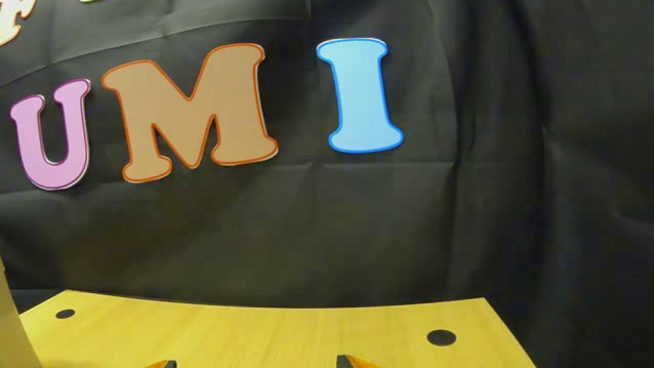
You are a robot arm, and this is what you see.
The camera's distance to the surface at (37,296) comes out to 61.2 cm.
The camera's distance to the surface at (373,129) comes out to 73.1 cm.
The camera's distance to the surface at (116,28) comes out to 67.5 cm.
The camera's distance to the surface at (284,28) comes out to 70.4 cm.
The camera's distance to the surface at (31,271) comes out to 65.5 cm.
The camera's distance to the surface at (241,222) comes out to 73.6 cm.
